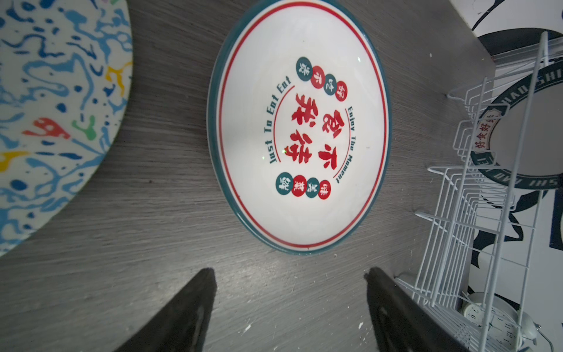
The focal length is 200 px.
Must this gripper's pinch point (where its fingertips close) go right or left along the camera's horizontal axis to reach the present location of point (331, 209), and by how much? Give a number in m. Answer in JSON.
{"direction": "right", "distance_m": 0.045}

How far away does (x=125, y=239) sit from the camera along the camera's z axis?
12.9 centimetres

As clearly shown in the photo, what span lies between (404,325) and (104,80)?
17.7 cm

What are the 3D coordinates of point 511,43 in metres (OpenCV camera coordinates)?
(0.591, -0.308, 0.519)

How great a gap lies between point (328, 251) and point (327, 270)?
2.3 centimetres

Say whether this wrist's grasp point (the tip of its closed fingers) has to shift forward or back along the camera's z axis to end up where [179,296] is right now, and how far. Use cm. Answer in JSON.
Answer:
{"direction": "back", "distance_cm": 2.2}

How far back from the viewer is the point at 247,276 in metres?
0.18

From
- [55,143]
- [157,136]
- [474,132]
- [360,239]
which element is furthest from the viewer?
[474,132]

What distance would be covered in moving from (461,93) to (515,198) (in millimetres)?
384

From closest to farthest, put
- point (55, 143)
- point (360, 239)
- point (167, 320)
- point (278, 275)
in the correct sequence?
point (167, 320), point (55, 143), point (278, 275), point (360, 239)

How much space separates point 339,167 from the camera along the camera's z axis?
21.3 centimetres

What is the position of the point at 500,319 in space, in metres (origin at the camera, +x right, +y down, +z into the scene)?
(0.517, 0.348, 0.480)

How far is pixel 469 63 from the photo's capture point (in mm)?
442

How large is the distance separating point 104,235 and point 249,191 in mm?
93

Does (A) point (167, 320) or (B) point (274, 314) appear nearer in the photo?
(A) point (167, 320)

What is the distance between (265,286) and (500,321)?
657 millimetres

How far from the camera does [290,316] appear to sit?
21.4 cm

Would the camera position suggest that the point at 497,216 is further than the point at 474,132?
Yes

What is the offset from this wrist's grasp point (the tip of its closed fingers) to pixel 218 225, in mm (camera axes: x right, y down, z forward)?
(-57, -7, 69)

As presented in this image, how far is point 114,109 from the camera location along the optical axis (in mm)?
111

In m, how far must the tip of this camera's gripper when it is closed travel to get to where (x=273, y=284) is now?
0.12

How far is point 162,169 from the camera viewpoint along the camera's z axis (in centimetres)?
13.7

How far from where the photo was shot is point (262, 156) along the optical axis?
15.8 centimetres

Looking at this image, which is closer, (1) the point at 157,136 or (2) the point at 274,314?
(1) the point at 157,136

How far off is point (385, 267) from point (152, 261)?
1.041ft

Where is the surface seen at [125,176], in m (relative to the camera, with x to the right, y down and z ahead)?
(-0.105, 0.005, 0.126)

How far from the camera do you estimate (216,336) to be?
16.9cm
